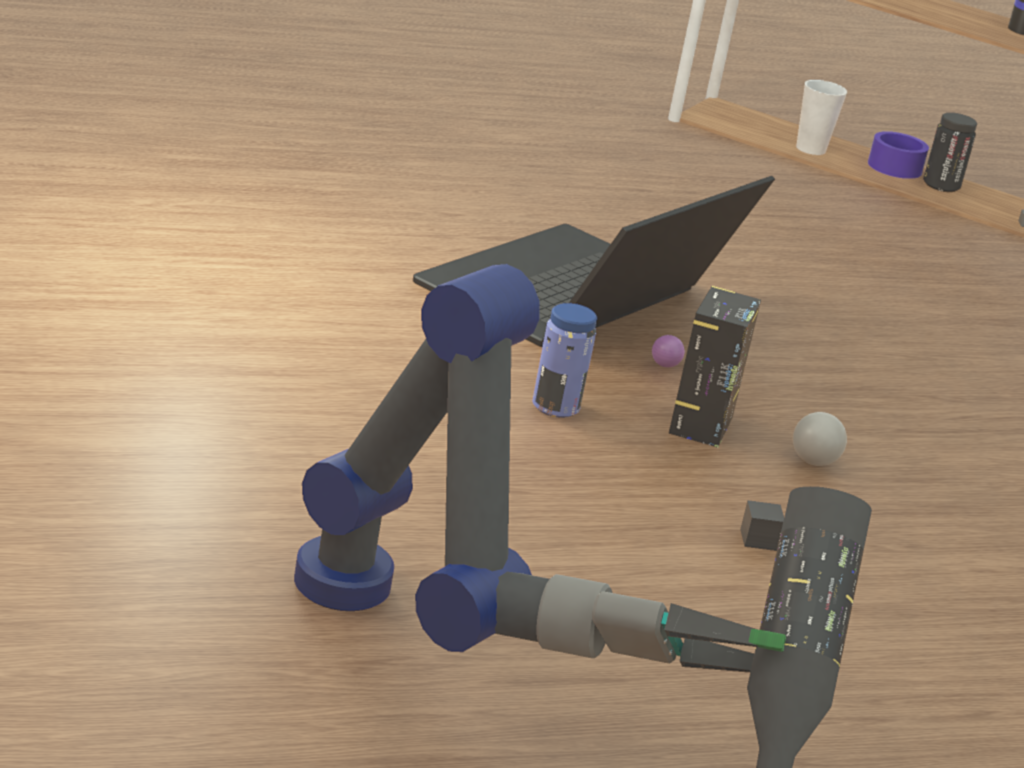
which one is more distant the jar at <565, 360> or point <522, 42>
point <522, 42>

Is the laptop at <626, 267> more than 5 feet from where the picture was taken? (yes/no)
Yes.

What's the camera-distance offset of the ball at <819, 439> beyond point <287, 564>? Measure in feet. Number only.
1.2

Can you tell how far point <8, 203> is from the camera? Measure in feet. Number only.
9.7

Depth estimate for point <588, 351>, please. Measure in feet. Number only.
8.6

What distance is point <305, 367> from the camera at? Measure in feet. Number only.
8.7

